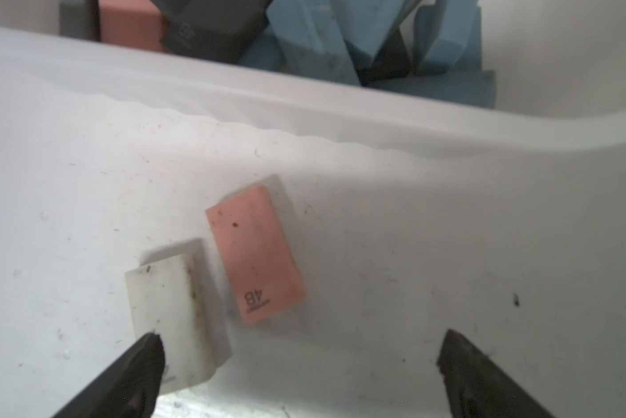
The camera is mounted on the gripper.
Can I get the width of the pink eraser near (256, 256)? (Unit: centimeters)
2.5 cm.
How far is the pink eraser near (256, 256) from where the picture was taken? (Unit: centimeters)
11.4 cm.
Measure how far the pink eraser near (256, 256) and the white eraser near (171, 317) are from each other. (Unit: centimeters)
3.8 cm.
